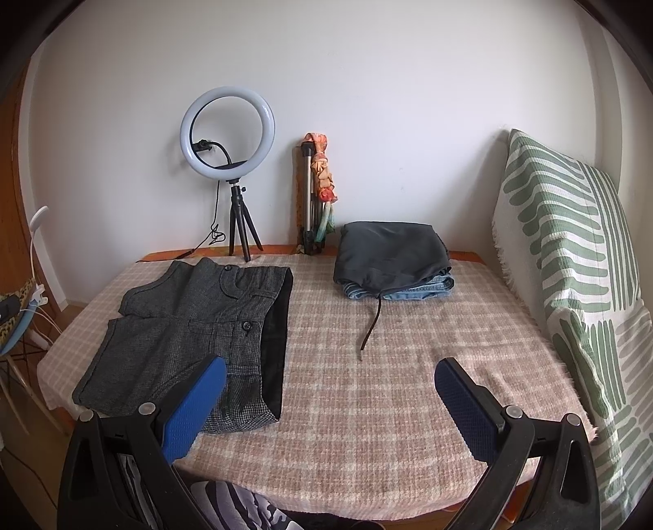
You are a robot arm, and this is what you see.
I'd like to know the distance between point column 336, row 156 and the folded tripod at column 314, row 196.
I get 12.9 centimeters.

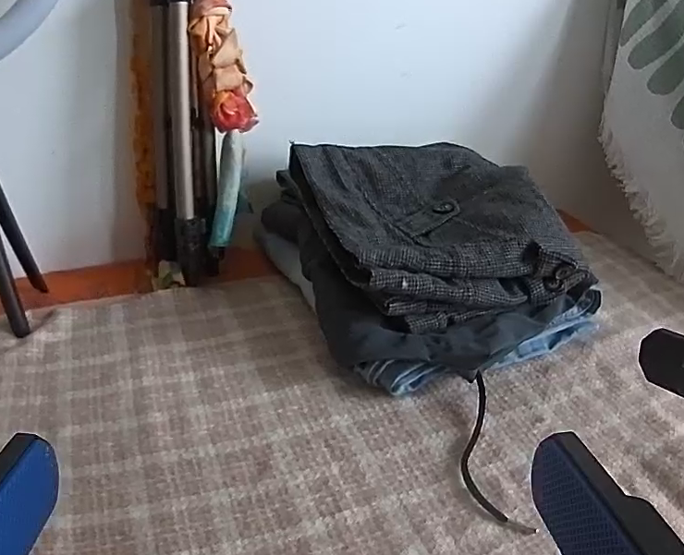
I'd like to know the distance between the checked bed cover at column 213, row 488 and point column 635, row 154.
I get 60.9 centimeters.

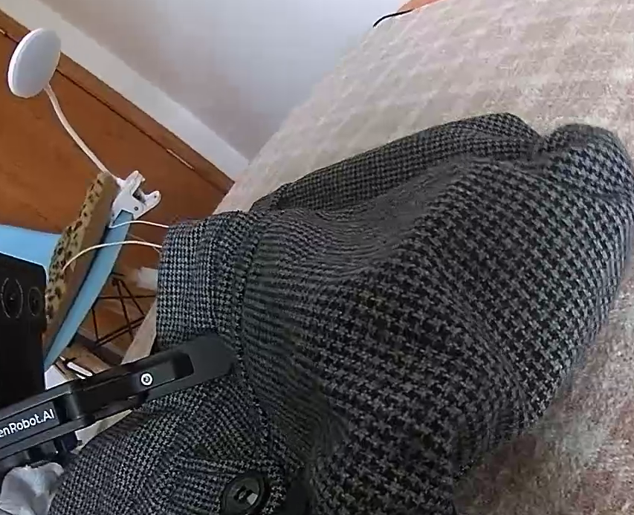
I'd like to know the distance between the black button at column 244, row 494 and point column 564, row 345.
I get 10.3 centimeters.

